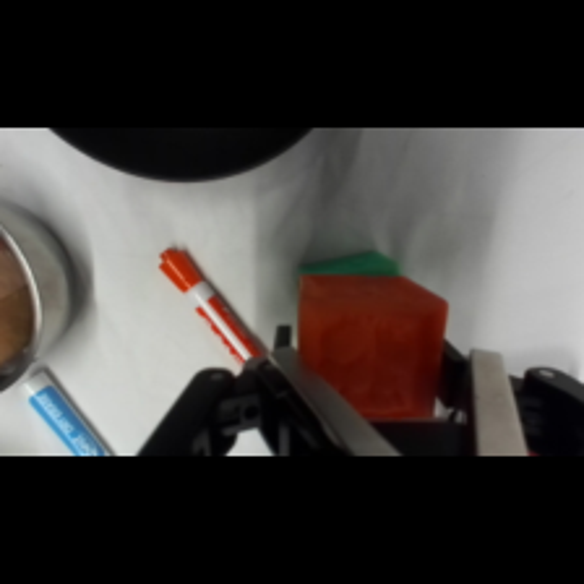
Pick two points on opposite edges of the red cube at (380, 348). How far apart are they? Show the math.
Actual size ≈ 5.1 cm
Edge pixels: (301, 348), (441, 348)
Size in pixels = 441 − 301 = 140 px
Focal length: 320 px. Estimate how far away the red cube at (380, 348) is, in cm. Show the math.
Depth = focal length × actual size ÷ size in pixels = 320 × 5.1 ÷ 140 = 11.7 cm
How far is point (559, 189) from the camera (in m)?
0.20
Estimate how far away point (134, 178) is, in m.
0.20
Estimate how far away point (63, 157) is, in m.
0.20
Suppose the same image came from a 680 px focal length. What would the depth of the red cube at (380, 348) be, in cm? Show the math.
Depth = focal length × actual size ÷ size in pixels = 680 × 5.1 ÷ 140 = 24.8 cm
